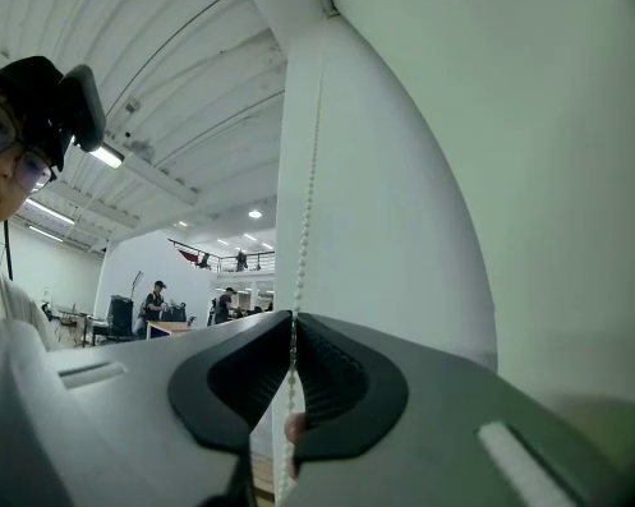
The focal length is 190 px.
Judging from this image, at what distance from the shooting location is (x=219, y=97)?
94.6 centimetres

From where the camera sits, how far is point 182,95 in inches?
33.70

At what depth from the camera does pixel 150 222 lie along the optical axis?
221.6 cm

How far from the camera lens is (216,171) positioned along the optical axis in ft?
5.471

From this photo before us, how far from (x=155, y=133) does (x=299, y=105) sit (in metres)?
1.719

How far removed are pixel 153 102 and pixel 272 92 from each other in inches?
35.82

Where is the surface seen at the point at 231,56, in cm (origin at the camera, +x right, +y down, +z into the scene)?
(-47.6, -112.4, 70.1)

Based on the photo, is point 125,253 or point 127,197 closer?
point 127,197

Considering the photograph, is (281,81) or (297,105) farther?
(281,81)

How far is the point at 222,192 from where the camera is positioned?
72.86 inches

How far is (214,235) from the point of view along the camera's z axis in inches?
145.86

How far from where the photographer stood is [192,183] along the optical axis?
1.795m

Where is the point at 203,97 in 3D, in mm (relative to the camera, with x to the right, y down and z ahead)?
(-767, -1050, 919)

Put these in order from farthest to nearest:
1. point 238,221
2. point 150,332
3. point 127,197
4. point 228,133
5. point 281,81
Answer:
point 238,221
point 150,332
point 127,197
point 228,133
point 281,81

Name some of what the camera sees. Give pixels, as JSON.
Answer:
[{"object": "chain", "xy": [302, 258]}]

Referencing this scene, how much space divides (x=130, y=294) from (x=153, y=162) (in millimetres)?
3091

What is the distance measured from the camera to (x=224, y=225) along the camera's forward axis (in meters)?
3.616

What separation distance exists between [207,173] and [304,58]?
1783 millimetres
